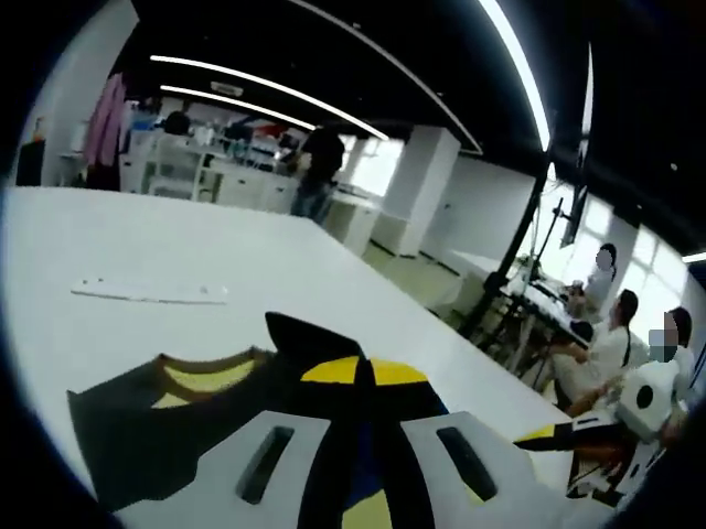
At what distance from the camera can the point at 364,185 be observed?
559.4cm

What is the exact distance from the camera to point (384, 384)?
0.085 meters

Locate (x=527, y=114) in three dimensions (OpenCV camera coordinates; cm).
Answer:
(233.8, -205.6, 222.1)

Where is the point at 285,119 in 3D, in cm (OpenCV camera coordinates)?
(-204.4, -365.6, 512.7)

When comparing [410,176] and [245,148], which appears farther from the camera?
[245,148]

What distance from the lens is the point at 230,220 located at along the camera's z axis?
2.084 ft

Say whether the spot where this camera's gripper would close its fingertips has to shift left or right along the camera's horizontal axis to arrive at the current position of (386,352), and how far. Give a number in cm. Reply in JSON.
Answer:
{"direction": "right", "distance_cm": 4.1}

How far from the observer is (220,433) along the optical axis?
0.412 ft

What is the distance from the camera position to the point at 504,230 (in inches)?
156.10

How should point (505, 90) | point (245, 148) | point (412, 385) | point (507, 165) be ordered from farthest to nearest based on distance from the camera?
point (245, 148)
point (507, 165)
point (505, 90)
point (412, 385)

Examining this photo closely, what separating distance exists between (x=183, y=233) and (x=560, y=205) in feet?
6.267

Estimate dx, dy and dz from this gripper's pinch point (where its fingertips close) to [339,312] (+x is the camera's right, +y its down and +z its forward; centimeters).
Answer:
(-4.1, 4.8, 29.9)

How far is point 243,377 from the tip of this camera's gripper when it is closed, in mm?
169

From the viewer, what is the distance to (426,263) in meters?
4.574

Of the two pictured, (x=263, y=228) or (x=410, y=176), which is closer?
(x=263, y=228)

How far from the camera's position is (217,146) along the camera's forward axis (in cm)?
440.3

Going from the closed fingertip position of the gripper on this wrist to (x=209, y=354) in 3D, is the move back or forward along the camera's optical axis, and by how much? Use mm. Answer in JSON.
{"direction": "forward", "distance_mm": 91}

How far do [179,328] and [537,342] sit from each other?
6.658 feet

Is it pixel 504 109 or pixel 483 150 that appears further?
pixel 483 150

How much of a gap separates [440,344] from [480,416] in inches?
7.32

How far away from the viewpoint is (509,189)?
394.5cm

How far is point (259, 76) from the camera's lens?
130.05 inches

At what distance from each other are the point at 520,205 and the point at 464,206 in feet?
4.010

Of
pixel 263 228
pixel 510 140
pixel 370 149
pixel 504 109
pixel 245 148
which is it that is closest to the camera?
pixel 263 228

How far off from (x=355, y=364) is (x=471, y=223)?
4.961 meters

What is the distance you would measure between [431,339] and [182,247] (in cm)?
55.6

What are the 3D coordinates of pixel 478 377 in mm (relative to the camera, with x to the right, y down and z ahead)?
(212, 219, 355)
